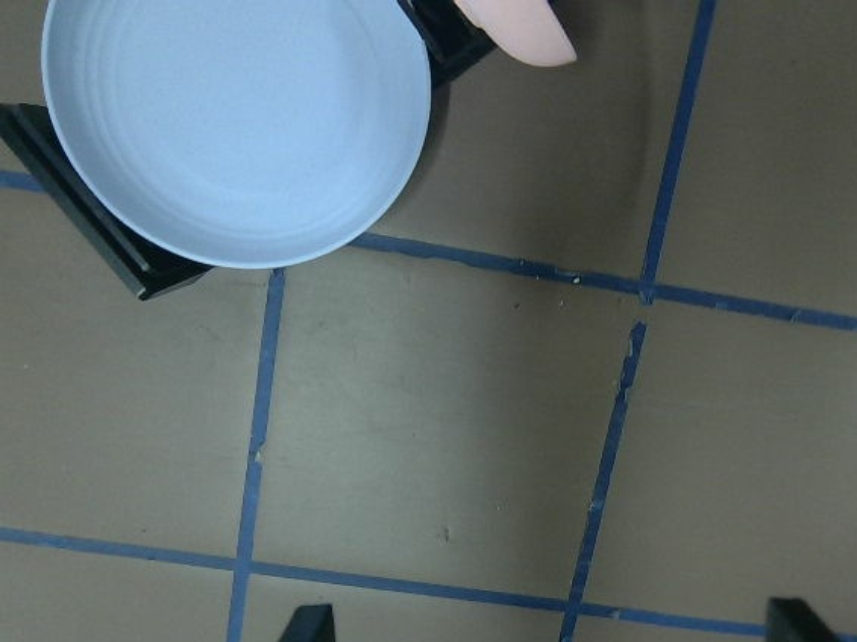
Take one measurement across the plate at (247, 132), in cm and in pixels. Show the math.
True span: about 19.3 cm
Edge pixels: (58, 134), (425, 134)
Apparent span = 425 - 58 = 367 px
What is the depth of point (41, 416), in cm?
46.6
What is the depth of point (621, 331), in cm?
47.5
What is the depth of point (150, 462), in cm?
47.8
